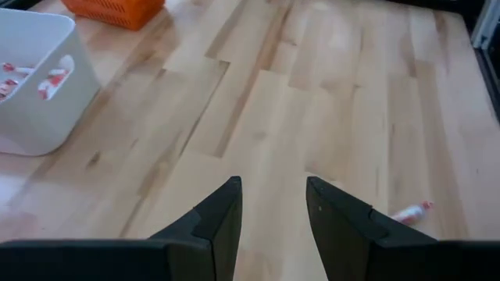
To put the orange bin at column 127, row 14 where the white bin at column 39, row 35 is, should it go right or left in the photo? left
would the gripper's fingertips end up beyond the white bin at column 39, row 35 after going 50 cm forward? yes
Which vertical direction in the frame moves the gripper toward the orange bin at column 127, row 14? up
